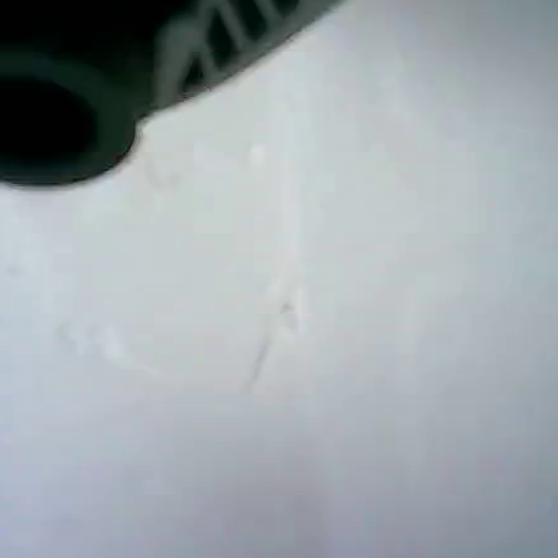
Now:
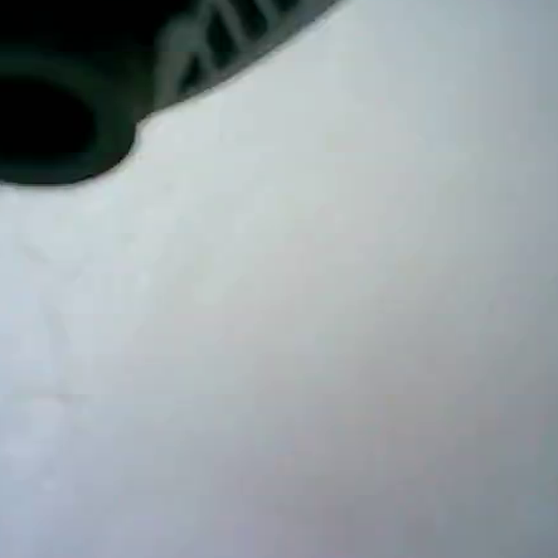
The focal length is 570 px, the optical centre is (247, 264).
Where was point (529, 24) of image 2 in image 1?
out of view
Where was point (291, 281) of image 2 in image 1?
[178, 130]
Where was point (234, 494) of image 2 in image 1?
[177, 379]
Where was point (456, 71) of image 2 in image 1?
out of view
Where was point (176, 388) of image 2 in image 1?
[80, 286]
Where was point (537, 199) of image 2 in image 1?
out of view
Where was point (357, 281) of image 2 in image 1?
[258, 109]
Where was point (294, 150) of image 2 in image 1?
out of view
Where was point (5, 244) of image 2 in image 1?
out of view
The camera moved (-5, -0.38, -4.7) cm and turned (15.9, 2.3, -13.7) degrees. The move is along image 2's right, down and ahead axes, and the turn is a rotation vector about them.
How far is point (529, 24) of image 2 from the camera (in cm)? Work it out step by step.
In image 1: out of view, so can't triangulate
Depth by eye ≈ 28.4 cm
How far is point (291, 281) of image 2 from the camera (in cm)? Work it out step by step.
In image 1: (178, 130)
Lens distortion: small
Corrected for the turn = (178, 130) rotated by (-15.9, -2.3, 13.7) degrees = (171, 274)
Shift in x = 171 - 291 = -120 px
Pixels from centre = 171 - 247 = -76 px
Depth = (focal length × move right - pixels from centre × move ahead) / shift = (570 × (-5) - (-76) × (-4.7)) / (-120) = (-2850 - 357.2) / (-120) = -3207.2 / (-120) = 26.7 cm
